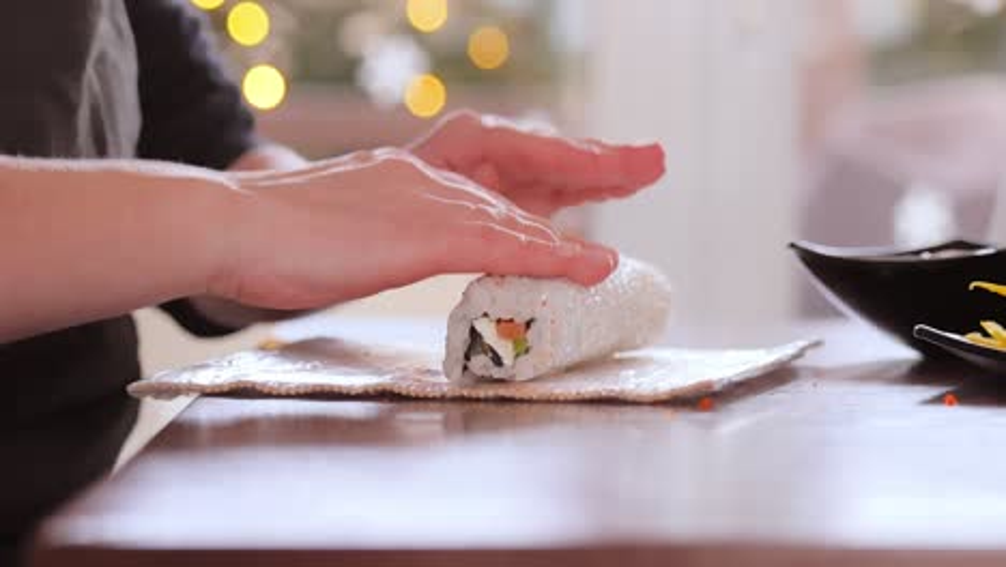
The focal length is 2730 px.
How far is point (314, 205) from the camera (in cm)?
110.3
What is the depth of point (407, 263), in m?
1.11
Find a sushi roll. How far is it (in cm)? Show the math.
Location: (551, 323)
Endpoints: (448, 344), (669, 299)
Span in pixels = sqrt((669 - 448)^2 + (344 - 299)^2) = 226 px
Physical span: about 9.3 cm
Distance = focal length * physical span / span in pixels = 2730 * 9.3 / 226 = 112.3 cm
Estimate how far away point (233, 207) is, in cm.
108.7
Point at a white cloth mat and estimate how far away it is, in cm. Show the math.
Location: (433, 385)
Endpoints: (130, 391), (807, 346)
Span in pixels = sqrt((807 - 130)^2 + (391 - 346)^2) = 678 px
Physical span: about 28.0 cm
Distance = focal length * physical span / span in pixels = 2730 * 28.0 / 678 = 112.7 cm
